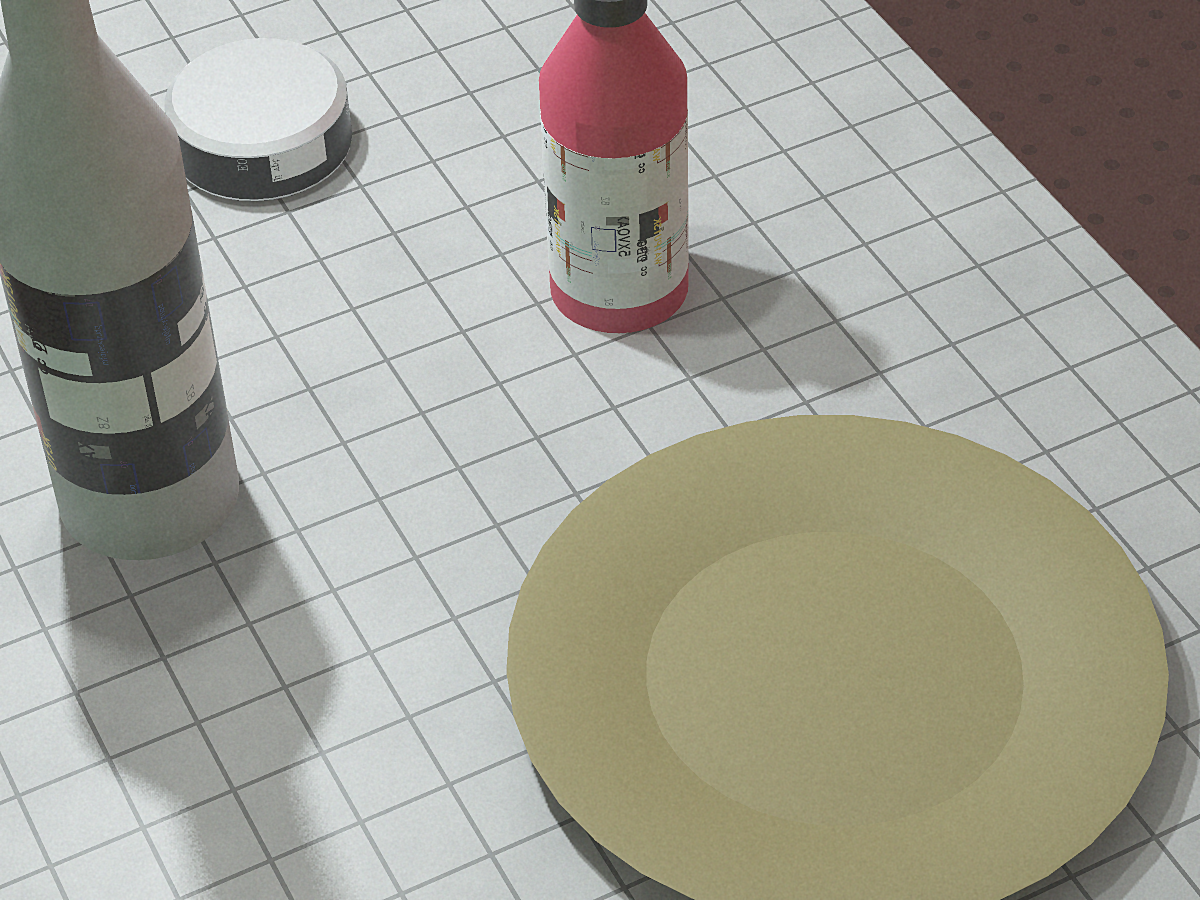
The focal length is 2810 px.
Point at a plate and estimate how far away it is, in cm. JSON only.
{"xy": [837, 666], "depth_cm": 110.2}
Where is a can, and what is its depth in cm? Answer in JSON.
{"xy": [260, 119], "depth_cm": 129.2}
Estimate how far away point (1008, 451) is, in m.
1.18
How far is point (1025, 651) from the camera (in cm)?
110.4
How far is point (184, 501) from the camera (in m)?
1.14
